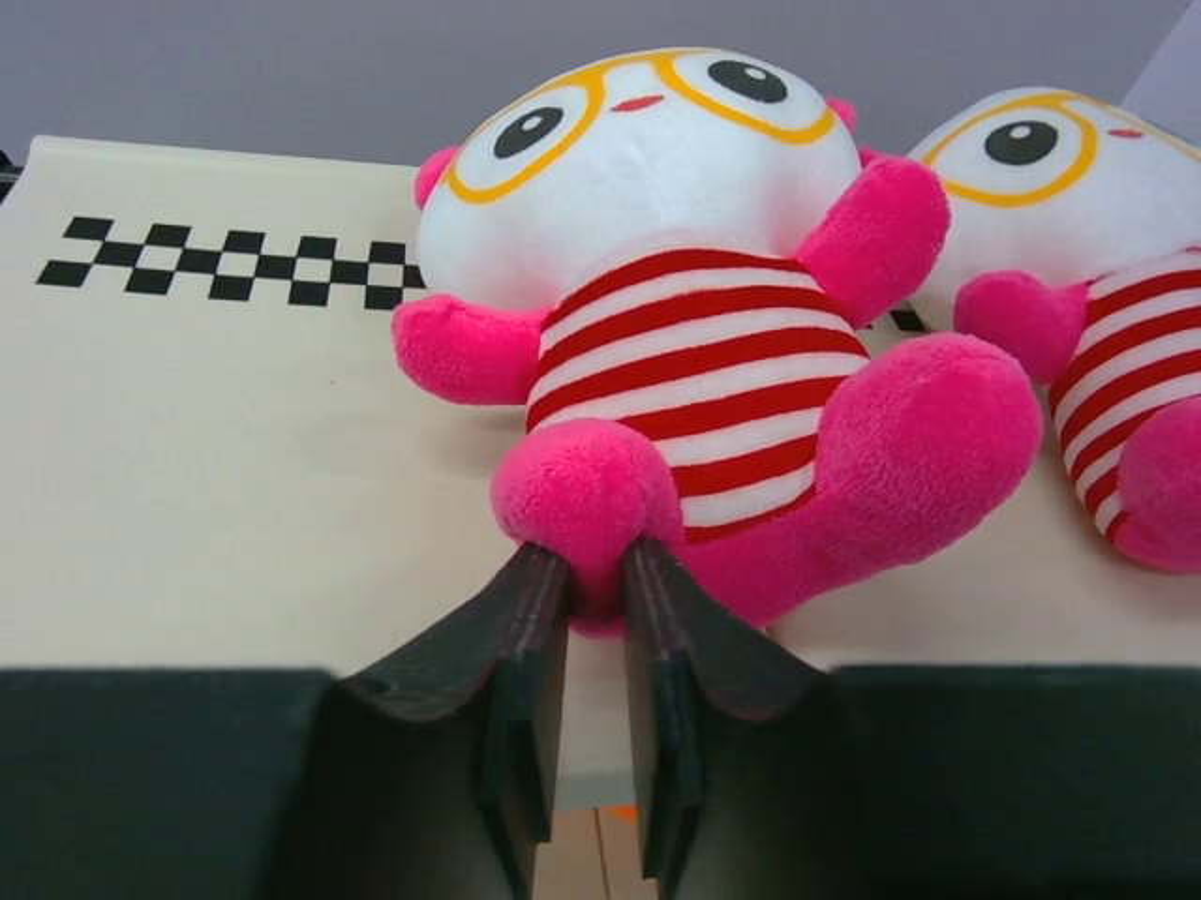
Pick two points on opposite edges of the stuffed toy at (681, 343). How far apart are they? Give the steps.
True span ≈ 11.0 cm
Edges: (527, 412), (947, 225)
Span in pixels = √((947 − 527)² + (412 − 225)²) = 460 px
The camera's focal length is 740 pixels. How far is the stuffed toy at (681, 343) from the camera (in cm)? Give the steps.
Distance = focal length × true span ÷ span in pixels = 740 × 11.0 ÷ 460 = 17.7 cm
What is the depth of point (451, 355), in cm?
17.9
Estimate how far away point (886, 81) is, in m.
0.383
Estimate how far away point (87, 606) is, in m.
0.164
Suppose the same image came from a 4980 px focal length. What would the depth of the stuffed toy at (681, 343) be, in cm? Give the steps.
Distance = focal length × true span ÷ span in pixels = 4980 × 11.0 ÷ 460 = 119.1 cm
